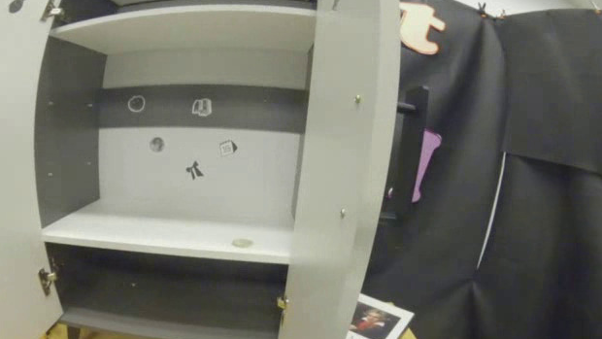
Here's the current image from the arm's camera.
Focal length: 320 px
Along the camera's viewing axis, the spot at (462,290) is 1.03 m out.
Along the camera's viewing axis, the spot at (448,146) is 1.00 m out.
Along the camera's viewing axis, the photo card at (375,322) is 0.62 m out.
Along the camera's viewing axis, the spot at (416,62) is 0.97 m out.
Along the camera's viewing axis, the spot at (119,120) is 0.64 m out.
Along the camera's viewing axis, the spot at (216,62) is 0.65 m out.
